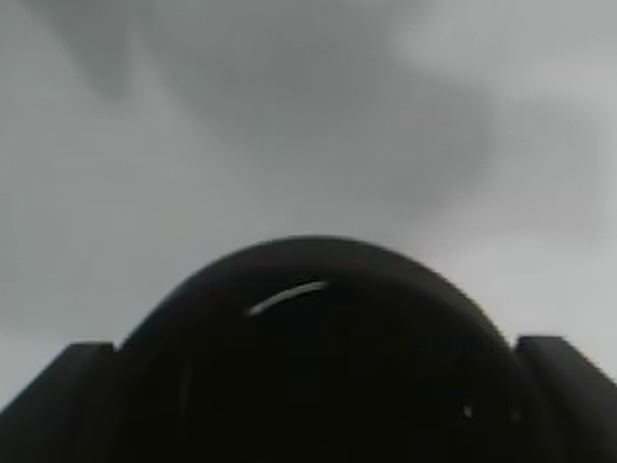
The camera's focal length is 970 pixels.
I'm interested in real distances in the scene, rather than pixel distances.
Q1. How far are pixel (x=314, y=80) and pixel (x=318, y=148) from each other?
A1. About 0.5 inches

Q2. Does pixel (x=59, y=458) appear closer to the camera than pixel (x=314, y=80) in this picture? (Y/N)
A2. Y

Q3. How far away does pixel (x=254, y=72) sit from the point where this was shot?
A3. About 7.7 inches

